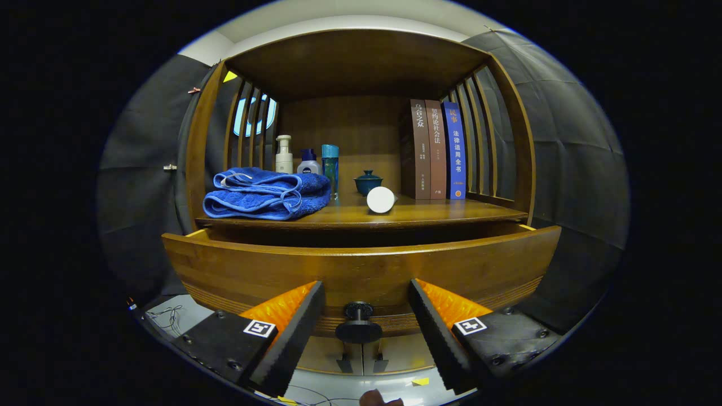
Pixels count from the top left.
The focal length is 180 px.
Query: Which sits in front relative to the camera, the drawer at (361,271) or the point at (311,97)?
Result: The drawer at (361,271).
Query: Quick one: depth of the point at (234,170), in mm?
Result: 248 mm.
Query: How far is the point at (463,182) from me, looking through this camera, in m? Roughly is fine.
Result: 0.37 m.
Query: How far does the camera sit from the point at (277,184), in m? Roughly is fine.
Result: 0.24 m.
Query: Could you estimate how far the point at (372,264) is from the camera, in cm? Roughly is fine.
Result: 14 cm.
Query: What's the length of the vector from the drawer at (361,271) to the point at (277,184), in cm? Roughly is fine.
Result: 18 cm.
